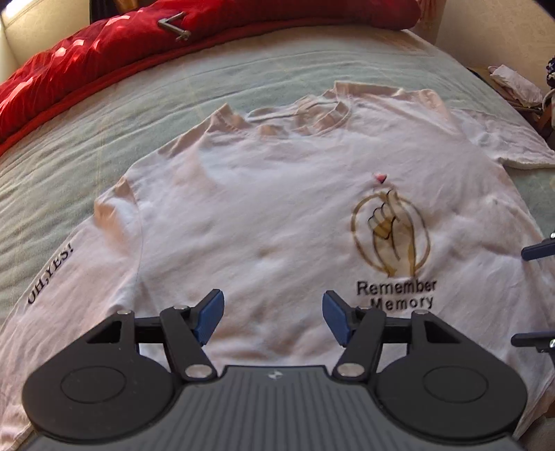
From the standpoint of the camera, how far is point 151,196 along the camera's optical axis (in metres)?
0.241

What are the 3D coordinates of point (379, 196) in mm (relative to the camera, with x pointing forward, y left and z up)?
(228, -99, 35)

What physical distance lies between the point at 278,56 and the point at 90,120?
0.369m

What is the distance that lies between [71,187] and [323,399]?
1.218ft

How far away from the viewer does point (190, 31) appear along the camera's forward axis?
0.426 meters

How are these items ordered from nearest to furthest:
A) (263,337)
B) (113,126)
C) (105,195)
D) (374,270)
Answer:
(263,337)
(374,270)
(105,195)
(113,126)

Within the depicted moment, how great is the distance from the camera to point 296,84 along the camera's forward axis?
0.341 meters

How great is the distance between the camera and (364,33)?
1.655 feet

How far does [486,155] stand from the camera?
257 mm

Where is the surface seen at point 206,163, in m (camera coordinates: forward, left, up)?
(0.255, 0.071, 0.073)

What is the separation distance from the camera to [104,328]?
76 millimetres

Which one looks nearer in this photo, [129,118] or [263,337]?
[263,337]

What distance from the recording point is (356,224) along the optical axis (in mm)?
215

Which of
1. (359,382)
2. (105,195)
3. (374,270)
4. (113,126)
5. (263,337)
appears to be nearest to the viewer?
(359,382)

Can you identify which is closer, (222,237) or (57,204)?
(222,237)

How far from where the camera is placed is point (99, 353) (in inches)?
2.34

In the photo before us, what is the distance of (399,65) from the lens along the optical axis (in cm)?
39.8

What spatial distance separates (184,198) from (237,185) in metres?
0.053

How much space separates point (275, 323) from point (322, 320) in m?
0.034

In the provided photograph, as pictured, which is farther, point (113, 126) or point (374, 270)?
point (113, 126)

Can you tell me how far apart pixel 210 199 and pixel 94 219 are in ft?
0.459

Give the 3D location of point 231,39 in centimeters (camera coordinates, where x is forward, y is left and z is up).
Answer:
(46.4, 9.8, 44.5)

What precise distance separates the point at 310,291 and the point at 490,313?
17.7 cm
